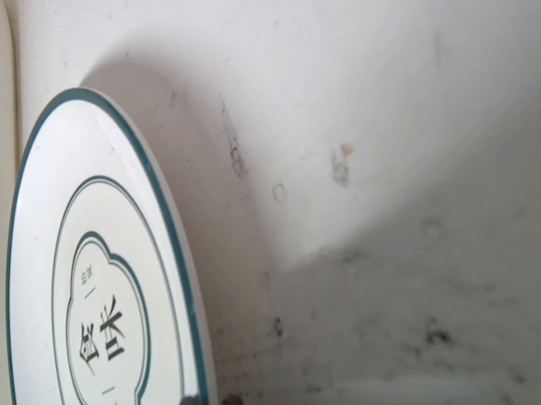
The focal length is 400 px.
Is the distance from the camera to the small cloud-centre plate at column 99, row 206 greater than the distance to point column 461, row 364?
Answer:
yes
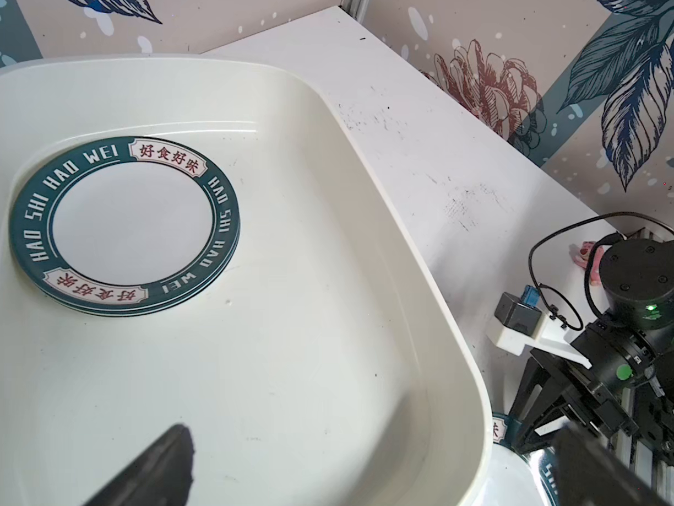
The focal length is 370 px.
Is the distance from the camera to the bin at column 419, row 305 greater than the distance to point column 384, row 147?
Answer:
no
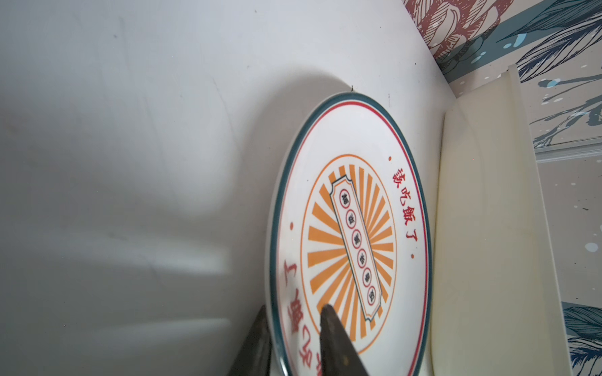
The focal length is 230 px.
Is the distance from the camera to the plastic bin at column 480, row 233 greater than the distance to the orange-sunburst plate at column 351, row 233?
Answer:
yes
